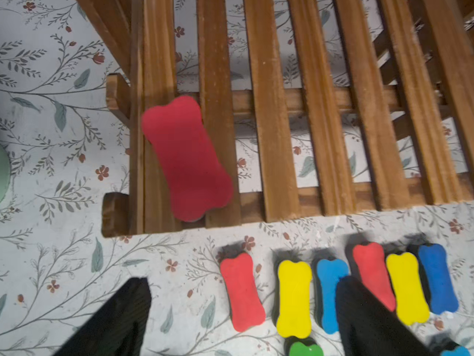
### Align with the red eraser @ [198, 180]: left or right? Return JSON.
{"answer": "left"}

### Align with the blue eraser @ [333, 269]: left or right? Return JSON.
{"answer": "right"}

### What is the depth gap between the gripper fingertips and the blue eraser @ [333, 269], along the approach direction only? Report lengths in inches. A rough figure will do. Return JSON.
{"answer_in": 5}

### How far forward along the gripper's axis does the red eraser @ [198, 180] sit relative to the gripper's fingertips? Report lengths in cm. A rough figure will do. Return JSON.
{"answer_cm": 6}

